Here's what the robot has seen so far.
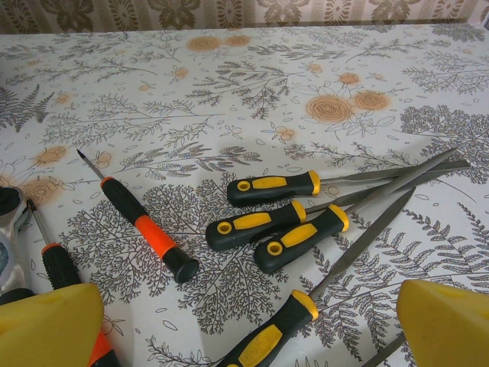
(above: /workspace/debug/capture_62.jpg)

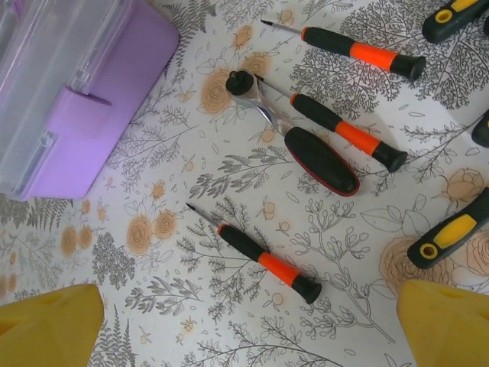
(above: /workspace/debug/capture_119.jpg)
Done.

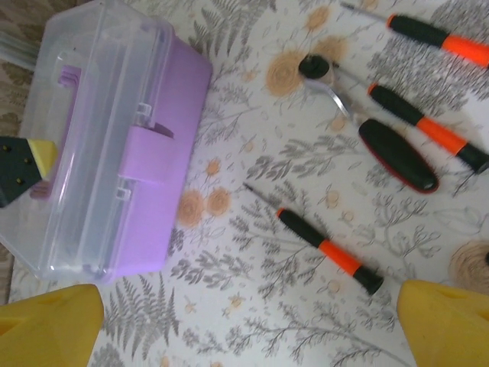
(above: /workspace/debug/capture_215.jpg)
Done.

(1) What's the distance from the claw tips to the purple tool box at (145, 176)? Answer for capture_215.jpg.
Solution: 0.217 meters.
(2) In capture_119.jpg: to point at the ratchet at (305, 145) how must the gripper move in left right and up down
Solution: Needs 0.042 meters to the right and 0.007 meters up to point at the ratchet at (305, 145).
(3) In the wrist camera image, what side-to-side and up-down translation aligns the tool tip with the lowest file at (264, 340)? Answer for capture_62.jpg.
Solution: Correction is 0.007 meters to the right and 0.050 meters down.
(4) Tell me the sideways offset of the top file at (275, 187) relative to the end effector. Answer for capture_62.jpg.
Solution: Something like 0.018 meters to the right.
